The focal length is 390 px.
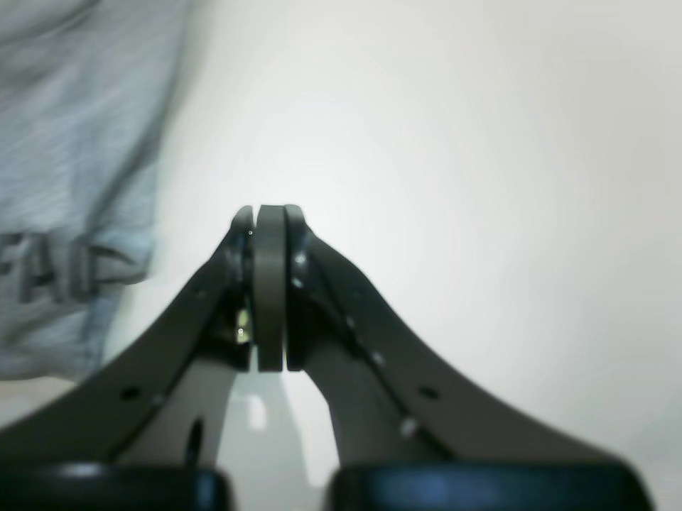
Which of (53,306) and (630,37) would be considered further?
(630,37)

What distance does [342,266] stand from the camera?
0.09 metres

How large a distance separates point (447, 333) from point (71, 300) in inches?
7.75

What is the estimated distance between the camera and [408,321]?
22.0 cm

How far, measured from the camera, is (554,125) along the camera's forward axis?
0.25 meters

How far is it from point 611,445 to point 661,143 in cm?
18.1

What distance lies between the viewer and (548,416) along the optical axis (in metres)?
0.23

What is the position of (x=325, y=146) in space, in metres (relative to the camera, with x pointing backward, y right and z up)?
(-0.223, -0.010, 0.062)

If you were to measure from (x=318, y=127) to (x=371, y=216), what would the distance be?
6.0 cm

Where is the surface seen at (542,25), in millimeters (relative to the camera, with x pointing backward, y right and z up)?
(-251, 122, 141)

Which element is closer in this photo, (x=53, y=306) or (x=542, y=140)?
(x=53, y=306)

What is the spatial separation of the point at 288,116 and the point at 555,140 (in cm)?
15.9

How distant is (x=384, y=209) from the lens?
225 mm

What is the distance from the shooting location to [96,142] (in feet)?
0.62

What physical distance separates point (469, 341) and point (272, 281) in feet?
0.55

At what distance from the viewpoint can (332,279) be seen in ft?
0.27

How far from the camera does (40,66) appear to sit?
19.0 cm

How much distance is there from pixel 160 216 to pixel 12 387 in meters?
0.12

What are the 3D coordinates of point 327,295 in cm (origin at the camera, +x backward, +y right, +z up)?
(-8.1, -0.3, -0.8)

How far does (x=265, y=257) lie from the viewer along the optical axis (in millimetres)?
89
